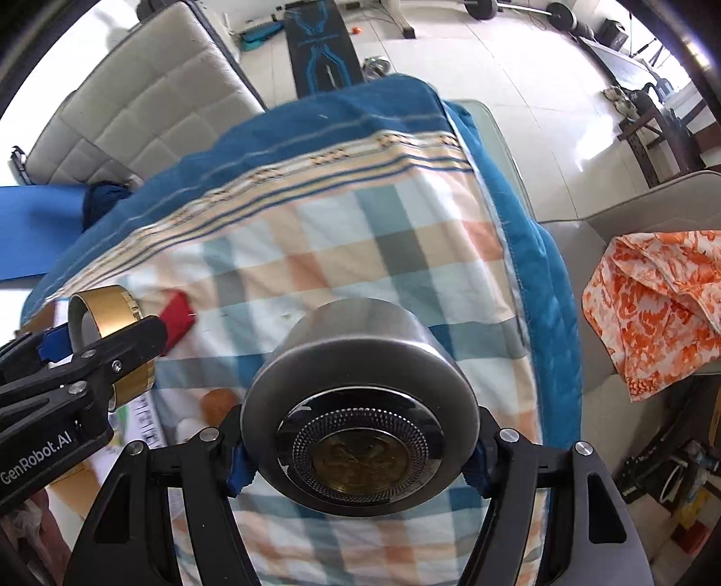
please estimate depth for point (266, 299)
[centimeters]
21.1 centimeters
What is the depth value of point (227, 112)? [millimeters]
484 millimeters
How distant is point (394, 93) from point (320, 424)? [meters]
0.249 meters
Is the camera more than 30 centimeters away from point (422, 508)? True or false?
false
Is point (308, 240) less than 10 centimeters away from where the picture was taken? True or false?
false
